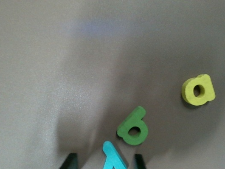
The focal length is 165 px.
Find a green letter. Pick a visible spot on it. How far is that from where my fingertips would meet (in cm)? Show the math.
Where the fingertips would meet: pixel (106, 162), depth ≈ 16.4 cm
Green letter: pixel (134, 126), depth ≈ 15.2 cm
Ahead = object depth − fingertip depth = 15.2 − 16.4 = -1.2 cm
Right of the fingertips ≈ 2.6 cm
Down from the fingertips ≈ -3.7 cm
Distance = √(ahead² + right² + down²) = √((-1.2)² + 2.6² + (-3.7)²) = 4.7 cm
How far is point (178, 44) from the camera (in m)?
0.143
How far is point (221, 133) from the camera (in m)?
0.156
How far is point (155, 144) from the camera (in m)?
0.157
